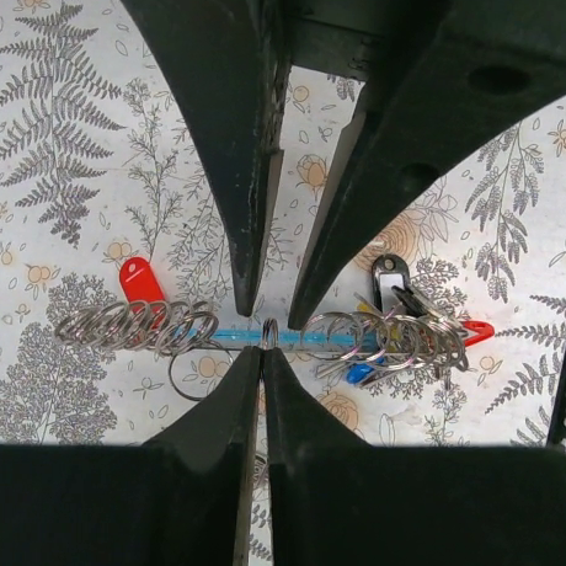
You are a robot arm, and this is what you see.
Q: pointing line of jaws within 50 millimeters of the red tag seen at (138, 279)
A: nope
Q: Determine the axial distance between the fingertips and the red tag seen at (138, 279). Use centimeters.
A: 11.5 centimeters
